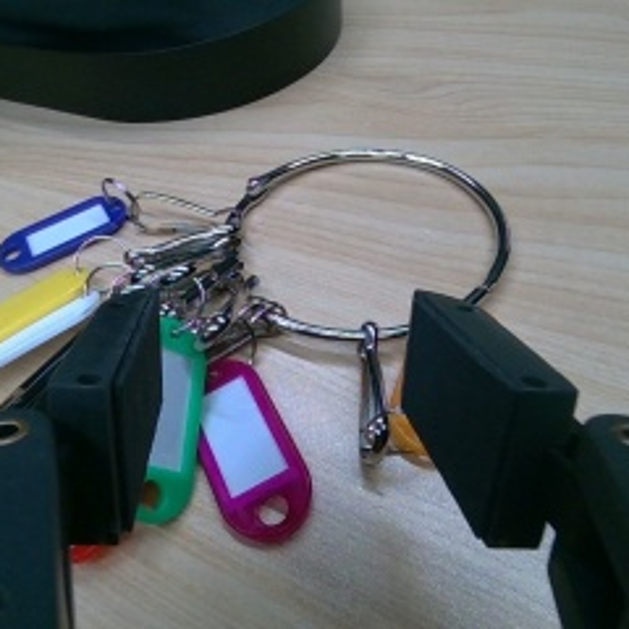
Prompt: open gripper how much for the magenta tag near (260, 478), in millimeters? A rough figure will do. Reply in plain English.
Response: The estimated width of the magenta tag near (260, 478) is 20 mm.

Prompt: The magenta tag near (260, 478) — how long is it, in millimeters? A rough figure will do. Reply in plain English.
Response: The estimated length of the magenta tag near (260, 478) is 47 mm.

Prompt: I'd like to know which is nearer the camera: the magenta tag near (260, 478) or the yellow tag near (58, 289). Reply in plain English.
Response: Looking at the magenta tag near (260, 478) and the yellow tag near (58, 289), what sits nearer the lens is the magenta tag.

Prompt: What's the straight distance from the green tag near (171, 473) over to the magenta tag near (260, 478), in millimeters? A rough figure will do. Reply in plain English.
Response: A string stretched from the green tag near (171, 473) to the magenta tag near (260, 478) would measure 20 mm.

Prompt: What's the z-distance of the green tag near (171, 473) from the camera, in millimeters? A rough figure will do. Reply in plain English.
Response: The range from the camera to the green tag near (171, 473) is 130 mm.

